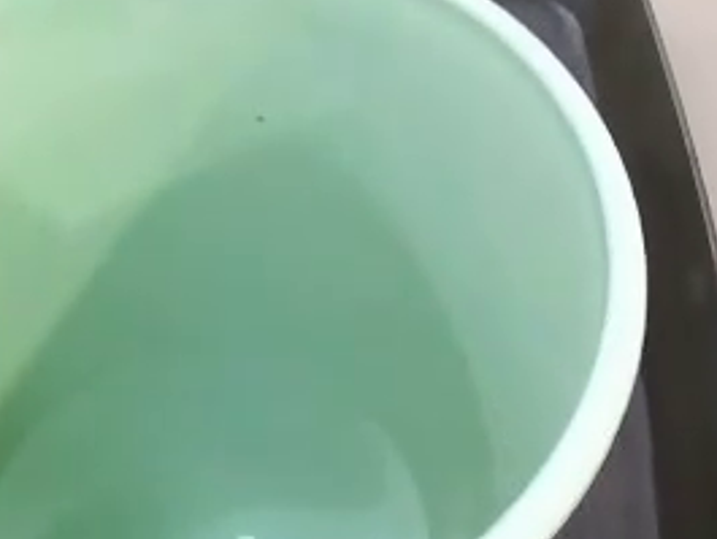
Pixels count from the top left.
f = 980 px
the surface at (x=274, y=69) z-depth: 4.8 in
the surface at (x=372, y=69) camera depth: 4.6 in
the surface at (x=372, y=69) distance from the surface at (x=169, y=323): 2.2 in
